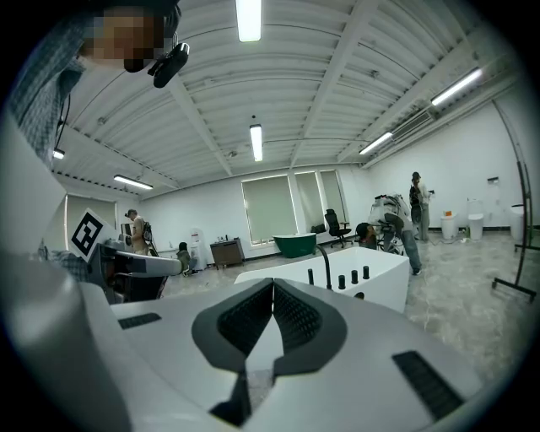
[request] Quick one: depth of the point at (242, 116), in m?
[reply] 1.83 m.
[request] Depth reading at the point at (174, 159), in m?
[reply] 2.41 m.
[request] Looking at this photo, what's the depth of the point at (267, 126), in m?
[reply] 2.19 m.
[request] Give me the range from the camera to the point at (289, 180). [m]
[reply] 4.19 m.
[request] The point at (248, 225) is less than 2 m from camera, true? Return a boolean.
[reply] False
[request] Camera distance of the point at (245, 240), in m?
[reply] 3.93 m.
[request] What is the depth value of the point at (299, 189), in m?
[reply] 4.22 m.
